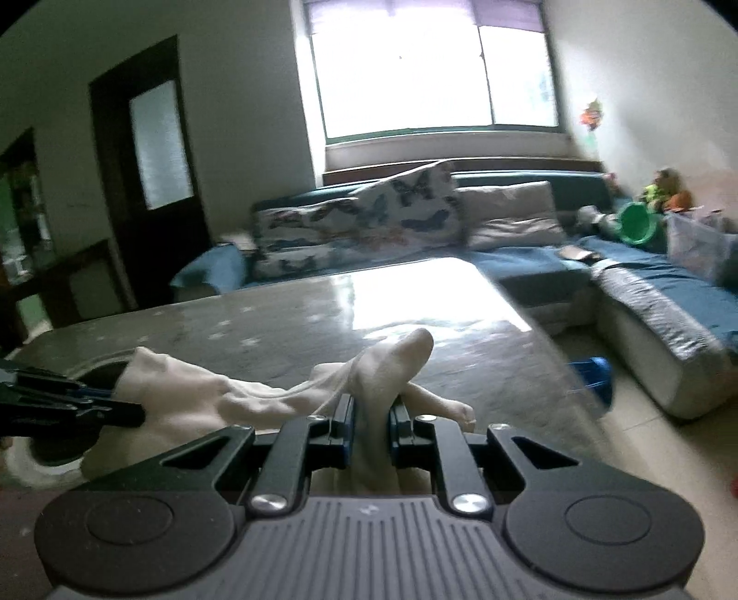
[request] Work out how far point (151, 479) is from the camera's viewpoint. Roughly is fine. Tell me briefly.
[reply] Point (151, 479) has a depth from the camera of 2 in.
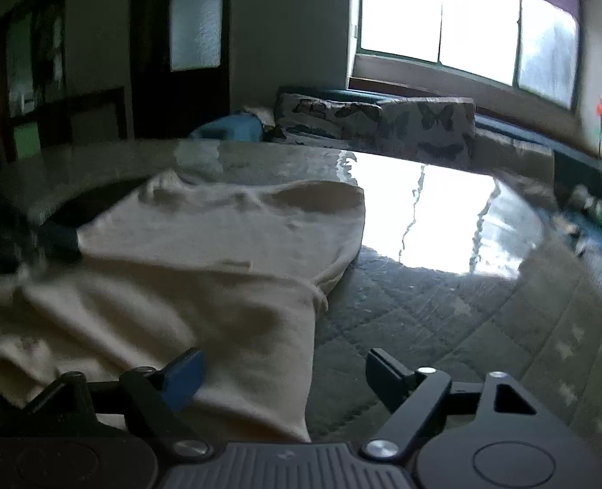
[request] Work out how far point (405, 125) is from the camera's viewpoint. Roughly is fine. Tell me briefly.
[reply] Point (405, 125) has a depth from the camera of 68 in.
